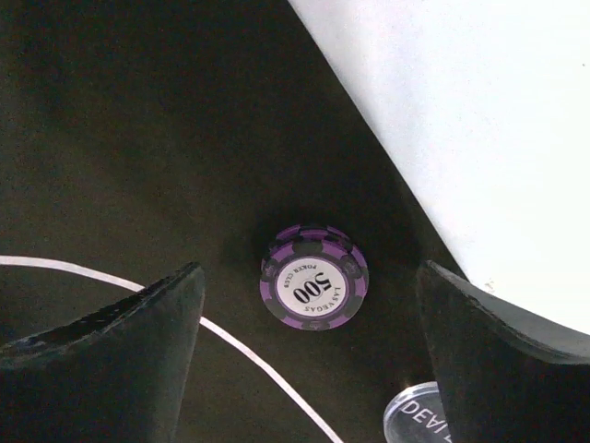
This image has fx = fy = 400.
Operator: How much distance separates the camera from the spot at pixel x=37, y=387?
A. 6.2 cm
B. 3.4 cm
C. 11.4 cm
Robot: A
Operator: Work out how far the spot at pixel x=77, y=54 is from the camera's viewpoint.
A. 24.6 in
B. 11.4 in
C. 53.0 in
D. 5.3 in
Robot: D
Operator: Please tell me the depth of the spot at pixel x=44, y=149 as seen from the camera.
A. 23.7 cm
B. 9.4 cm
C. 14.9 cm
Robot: C
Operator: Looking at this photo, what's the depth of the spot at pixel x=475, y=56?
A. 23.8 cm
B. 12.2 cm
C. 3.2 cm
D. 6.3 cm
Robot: B
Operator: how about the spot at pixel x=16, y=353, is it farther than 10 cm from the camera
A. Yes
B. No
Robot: B
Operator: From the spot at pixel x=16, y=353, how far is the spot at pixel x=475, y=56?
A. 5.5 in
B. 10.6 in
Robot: A
